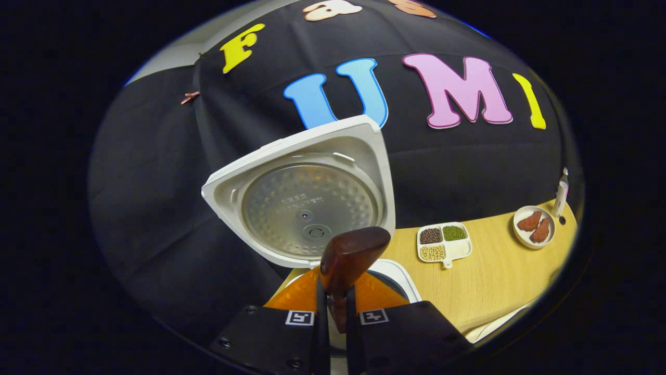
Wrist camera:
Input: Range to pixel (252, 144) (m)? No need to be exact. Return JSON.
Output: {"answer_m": 0.55}
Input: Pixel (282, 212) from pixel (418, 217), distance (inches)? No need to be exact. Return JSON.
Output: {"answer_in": 21}
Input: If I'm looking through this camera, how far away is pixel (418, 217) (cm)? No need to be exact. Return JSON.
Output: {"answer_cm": 56}
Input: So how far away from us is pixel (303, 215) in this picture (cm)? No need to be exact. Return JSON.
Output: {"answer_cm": 22}
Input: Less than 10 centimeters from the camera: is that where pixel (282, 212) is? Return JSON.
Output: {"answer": false}
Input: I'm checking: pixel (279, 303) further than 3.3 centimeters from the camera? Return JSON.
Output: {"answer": true}
